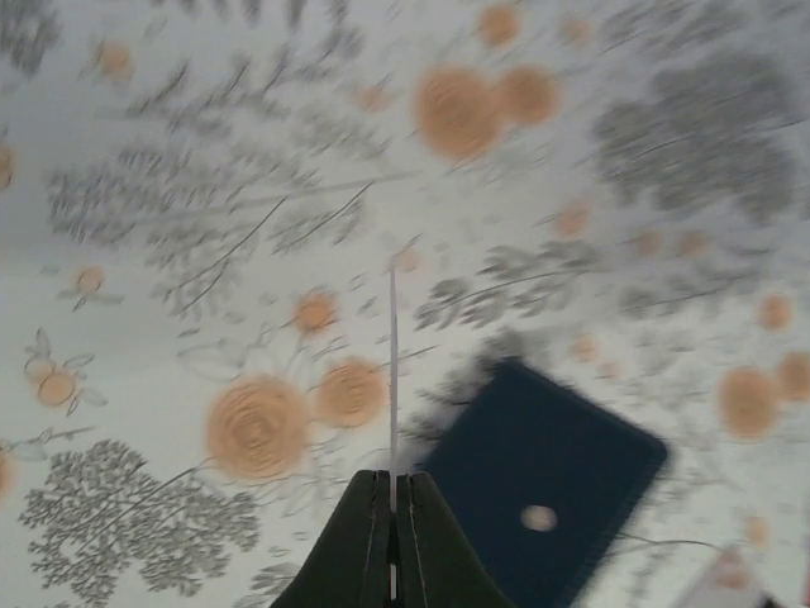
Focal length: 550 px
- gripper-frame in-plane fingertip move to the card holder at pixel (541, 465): 57 millimeters to the right / 74 millimeters down.
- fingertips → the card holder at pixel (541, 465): 131 millimeters.
